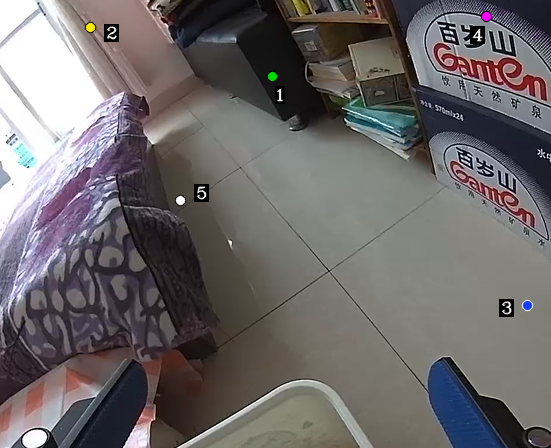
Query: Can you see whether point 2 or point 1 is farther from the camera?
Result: point 2
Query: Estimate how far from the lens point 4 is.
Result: roughly 358 millimetres
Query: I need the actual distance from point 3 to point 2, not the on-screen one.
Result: roughly 2459 millimetres
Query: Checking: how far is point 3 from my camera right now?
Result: roughly 470 millimetres
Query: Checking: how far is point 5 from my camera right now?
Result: roughly 1228 millimetres
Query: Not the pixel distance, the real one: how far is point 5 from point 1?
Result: roughly 518 millimetres
